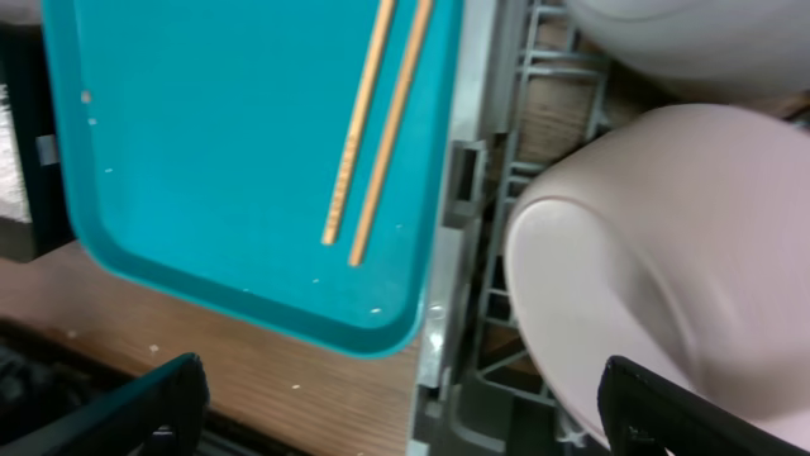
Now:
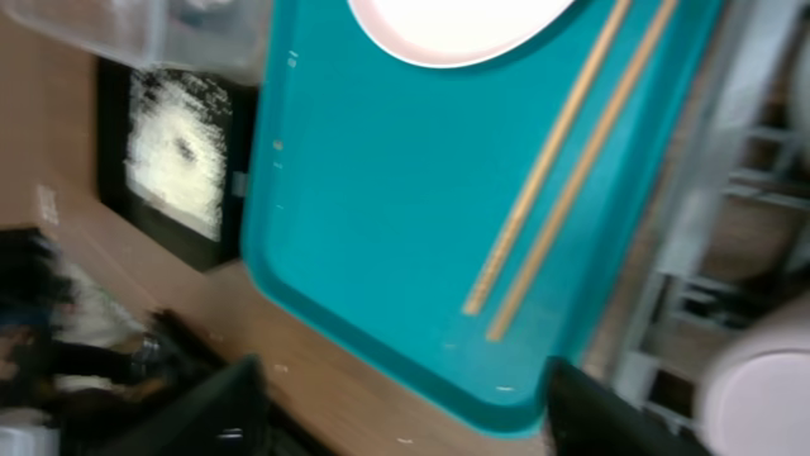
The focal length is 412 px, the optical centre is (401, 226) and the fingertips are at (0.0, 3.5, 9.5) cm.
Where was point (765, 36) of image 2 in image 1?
out of view
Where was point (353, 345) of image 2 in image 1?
[221, 303]
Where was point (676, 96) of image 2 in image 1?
out of view
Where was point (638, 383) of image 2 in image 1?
[454, 259]
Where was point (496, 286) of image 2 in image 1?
[348, 210]
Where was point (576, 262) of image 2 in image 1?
[417, 170]
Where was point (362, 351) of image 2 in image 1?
[231, 308]
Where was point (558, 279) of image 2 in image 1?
[404, 191]
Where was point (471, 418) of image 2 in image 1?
[351, 346]
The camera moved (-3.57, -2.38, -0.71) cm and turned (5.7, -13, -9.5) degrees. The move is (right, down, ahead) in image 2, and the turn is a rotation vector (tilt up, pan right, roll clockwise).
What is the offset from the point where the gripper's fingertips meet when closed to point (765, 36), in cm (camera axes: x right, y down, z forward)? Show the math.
Same point in image 1: out of view, so can't triangulate
Depth ~ 14.1 cm
Right of the camera ~ 12.6 cm
Down from the camera ~ -6.6 cm
From the fingertips = (right, down, depth) - fingertips = (12.6, -6.6, 14.1) - (0.0, 3.5, 9.5) = (12.6, -10.1, 4.6) cm
Between the fingers? no
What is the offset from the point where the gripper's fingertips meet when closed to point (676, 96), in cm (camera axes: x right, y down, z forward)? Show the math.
Same point in image 1: out of view, so can't triangulate
Depth ~ 19.5 cm
Right of the camera ~ 13.2 cm
Down from the camera ~ -6.2 cm
From the fingertips = (right, down, depth) - fingertips = (13.2, -6.2, 19.5) - (0.0, 3.5, 9.5) = (13.2, -9.7, 10.0) cm
Between the fingers? no
